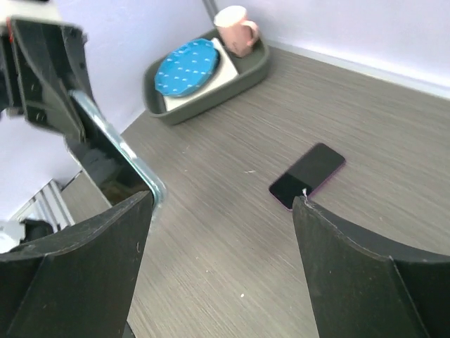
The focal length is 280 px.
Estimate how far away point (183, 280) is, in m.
0.51
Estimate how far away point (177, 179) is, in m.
0.64
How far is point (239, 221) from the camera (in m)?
0.53
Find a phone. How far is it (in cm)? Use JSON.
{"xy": [320, 162], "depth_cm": 52.4}
